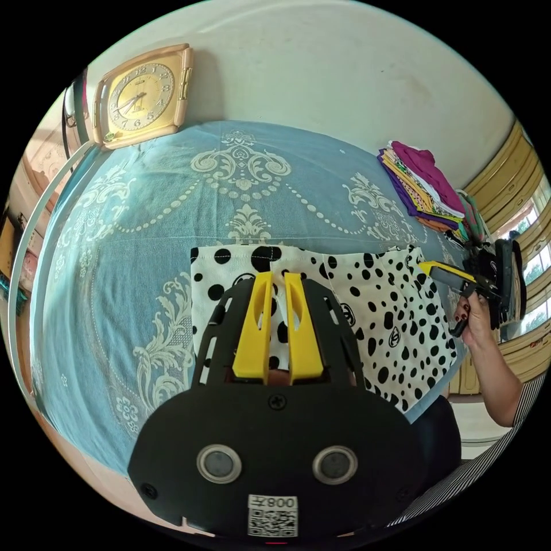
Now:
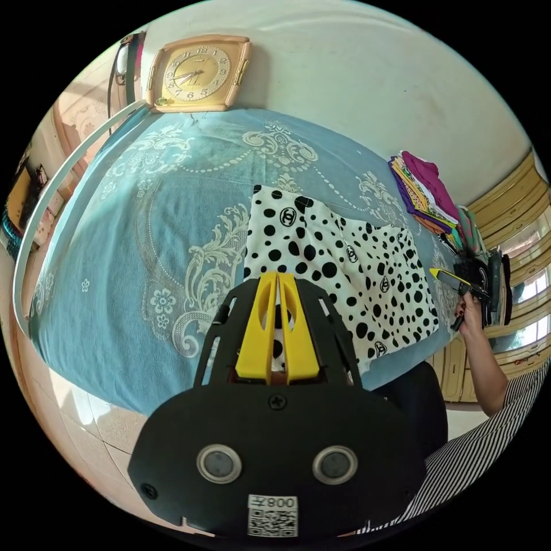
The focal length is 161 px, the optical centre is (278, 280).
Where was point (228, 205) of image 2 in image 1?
[167, 278]
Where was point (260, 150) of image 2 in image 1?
[211, 177]
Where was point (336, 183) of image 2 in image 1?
[317, 201]
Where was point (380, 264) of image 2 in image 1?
[387, 314]
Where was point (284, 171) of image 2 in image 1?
[243, 201]
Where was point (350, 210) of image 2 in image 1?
[342, 238]
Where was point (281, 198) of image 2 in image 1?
[230, 259]
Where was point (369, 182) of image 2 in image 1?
[360, 189]
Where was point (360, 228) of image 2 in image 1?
[357, 265]
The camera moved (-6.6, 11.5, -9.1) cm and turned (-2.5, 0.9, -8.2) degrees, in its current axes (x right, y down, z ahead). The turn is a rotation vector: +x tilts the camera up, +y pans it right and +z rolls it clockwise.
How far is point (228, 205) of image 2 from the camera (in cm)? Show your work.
Match in image 1: (167, 278)
Lens distortion: too large to triangulate
Estimated depth ≈ 29.6 cm
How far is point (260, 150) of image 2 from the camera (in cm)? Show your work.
Match in image 1: (211, 177)
Lens distortion: too large to triangulate
Estimated depth ≈ 37.7 cm
